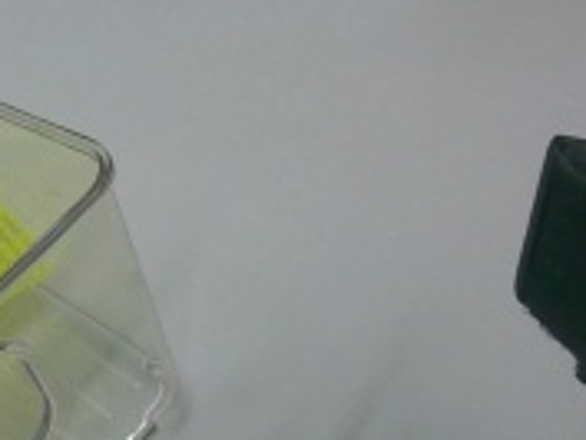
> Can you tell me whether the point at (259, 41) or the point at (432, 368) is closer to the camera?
The point at (432, 368).
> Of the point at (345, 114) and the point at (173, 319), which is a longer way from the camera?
The point at (345, 114).
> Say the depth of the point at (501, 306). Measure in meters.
0.192 metres.
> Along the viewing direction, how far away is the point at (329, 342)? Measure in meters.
0.188 metres.
